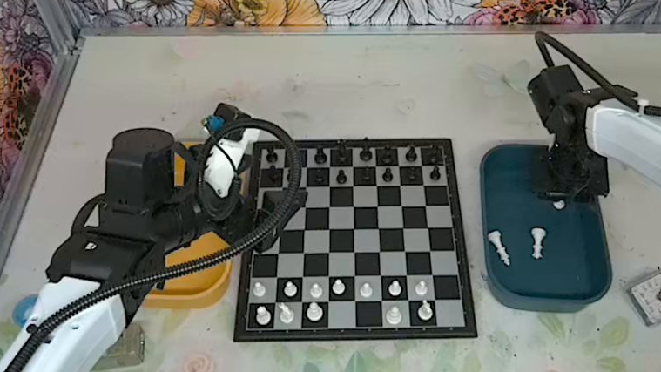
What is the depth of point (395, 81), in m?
1.162
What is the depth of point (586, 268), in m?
0.930
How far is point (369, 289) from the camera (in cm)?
88.6
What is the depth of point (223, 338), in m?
0.879
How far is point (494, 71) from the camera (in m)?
1.174
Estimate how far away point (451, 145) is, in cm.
105.2
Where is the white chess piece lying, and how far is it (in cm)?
(494, 233), 95.3 cm
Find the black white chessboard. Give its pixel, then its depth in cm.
(373, 249), 93.7 cm
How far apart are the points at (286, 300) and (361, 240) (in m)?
0.137
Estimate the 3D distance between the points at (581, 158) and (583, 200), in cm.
11.9
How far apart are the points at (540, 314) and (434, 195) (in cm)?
22.1
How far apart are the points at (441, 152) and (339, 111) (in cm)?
19.2
